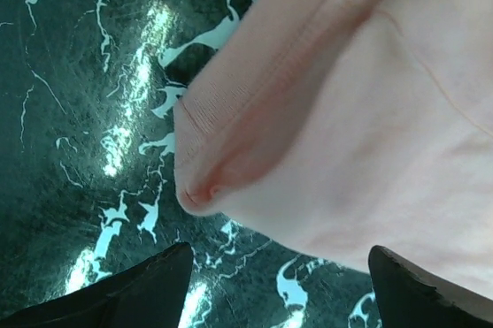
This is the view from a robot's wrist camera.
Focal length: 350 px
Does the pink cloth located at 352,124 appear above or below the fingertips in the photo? Above.
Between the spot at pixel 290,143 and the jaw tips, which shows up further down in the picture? The jaw tips.
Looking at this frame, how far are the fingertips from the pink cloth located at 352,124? 0.065 metres.
